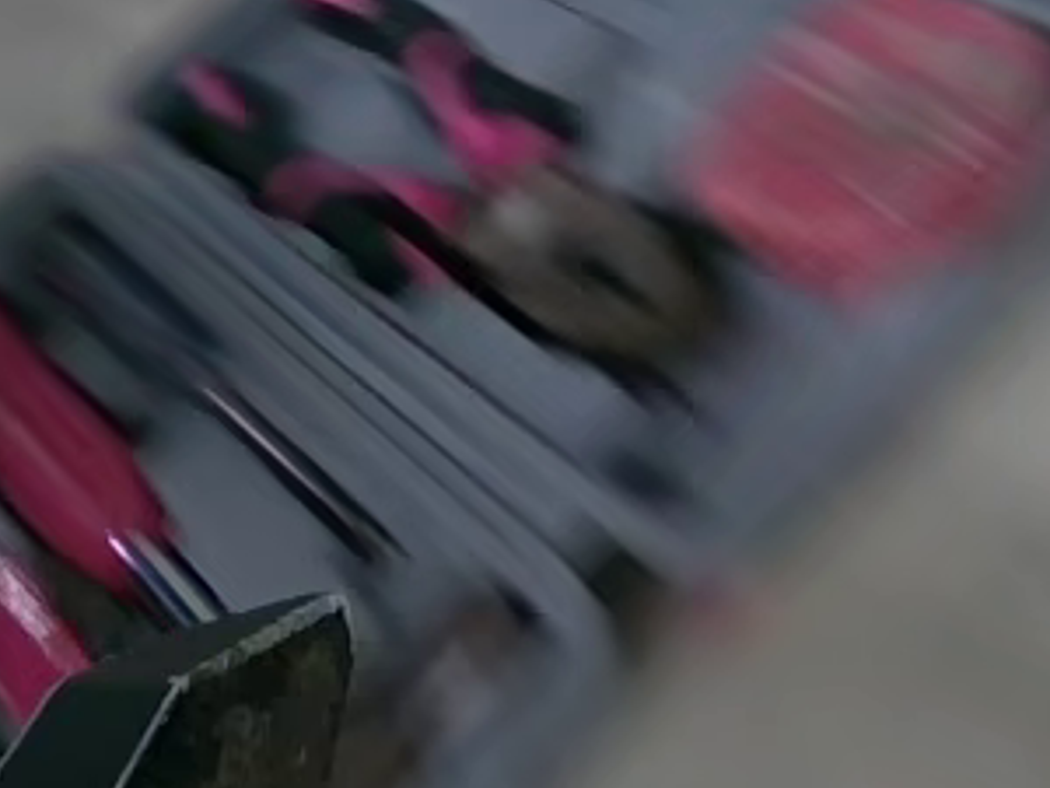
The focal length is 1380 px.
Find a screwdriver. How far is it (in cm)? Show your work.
Position in the image: (29, 425)
Opposite edges: (11, 506), (103, 424)
Apparent span = √((103 - 11)² + (506 - 424)²) = 123 px
Real span ≈ 2.2 cm
Depth = focal length × real span / apparent span = 1380 × 2.2 / 123 = 24.7 cm
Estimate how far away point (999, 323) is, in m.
0.214
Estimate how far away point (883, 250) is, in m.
0.218
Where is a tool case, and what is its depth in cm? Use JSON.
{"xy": [526, 471], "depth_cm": 21.5}
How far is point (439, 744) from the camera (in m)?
0.205
